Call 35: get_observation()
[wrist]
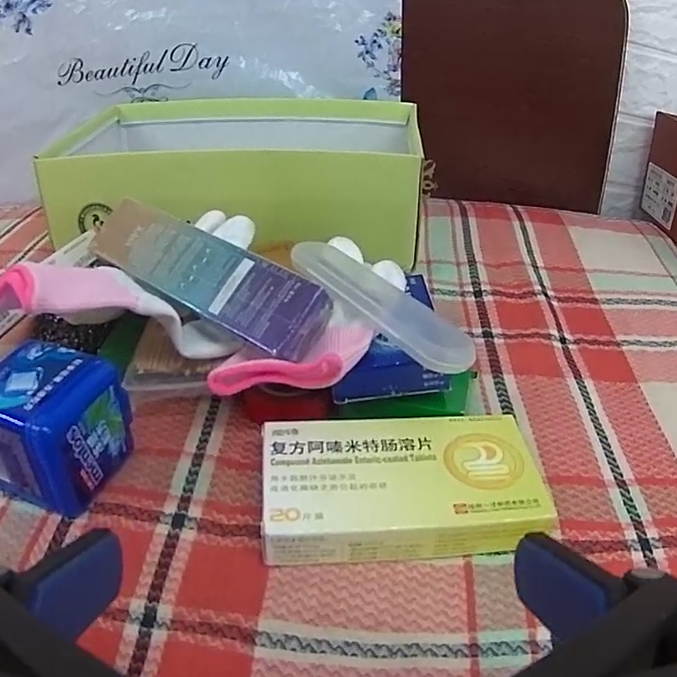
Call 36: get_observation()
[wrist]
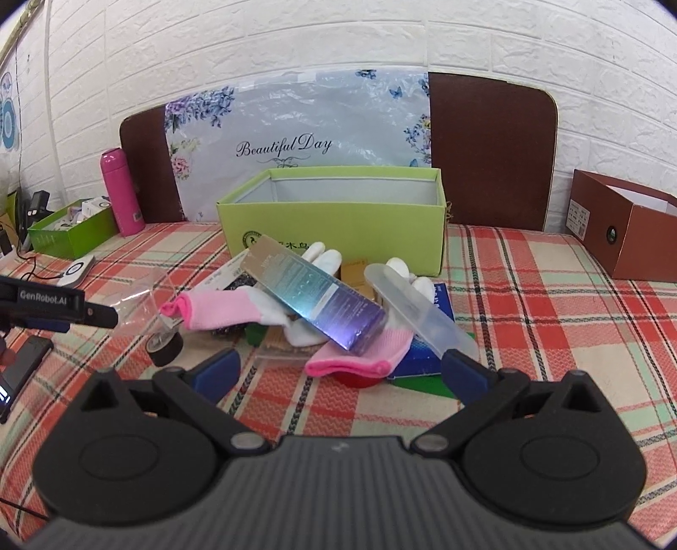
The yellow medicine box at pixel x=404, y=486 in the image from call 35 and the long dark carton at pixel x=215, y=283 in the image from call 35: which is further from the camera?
The long dark carton.
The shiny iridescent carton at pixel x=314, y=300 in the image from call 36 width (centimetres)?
~3.9 centimeters.
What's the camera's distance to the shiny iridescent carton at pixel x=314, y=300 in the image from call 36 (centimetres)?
~23.7 centimeters.
